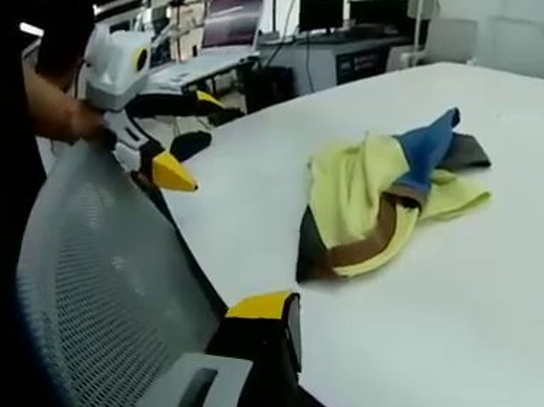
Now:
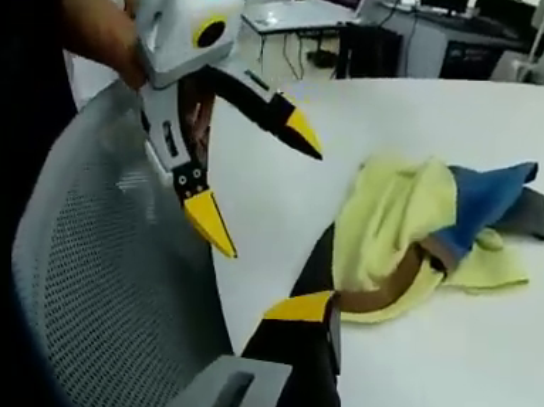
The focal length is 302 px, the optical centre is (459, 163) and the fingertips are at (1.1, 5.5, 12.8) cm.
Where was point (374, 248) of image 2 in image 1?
[352, 210]
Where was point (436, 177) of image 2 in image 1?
[378, 143]
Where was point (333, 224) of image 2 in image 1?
[308, 207]
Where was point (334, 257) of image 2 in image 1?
[320, 231]
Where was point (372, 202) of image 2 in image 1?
[334, 179]
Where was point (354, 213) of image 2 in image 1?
[322, 193]
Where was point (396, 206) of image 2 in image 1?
[356, 174]
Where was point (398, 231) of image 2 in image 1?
[366, 190]
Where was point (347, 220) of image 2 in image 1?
[318, 199]
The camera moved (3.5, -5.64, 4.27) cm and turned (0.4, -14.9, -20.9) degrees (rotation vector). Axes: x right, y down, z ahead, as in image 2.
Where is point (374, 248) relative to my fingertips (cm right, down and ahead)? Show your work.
Match in image 1: (352, 210)
Lens distortion: too large to triangulate
Depth by eye ≈ 25.5 cm
Right of the camera ≈ -7.6 cm
Down from the camera ≈ 7.7 cm
From the fingertips = (right, down, depth) - fingertips = (-7.6, 7.7, 25.5) - (1.1, 5.5, 12.8) = (-8.7, 2.2, 12.7) cm
Between the fingers? no
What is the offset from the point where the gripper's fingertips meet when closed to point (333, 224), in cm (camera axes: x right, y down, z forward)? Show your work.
Match in image 1: (308, 207)
Lens distortion: too large to triangulate
Depth by eye ≈ 27.0 cm
Right of the camera ≈ -12.3 cm
Down from the camera ≈ 6.0 cm
From the fingertips = (right, down, depth) - fingertips = (-12.3, 6.0, 27.0) - (1.1, 5.5, 12.8) = (-13.4, 0.5, 14.2) cm
Between the fingers? no
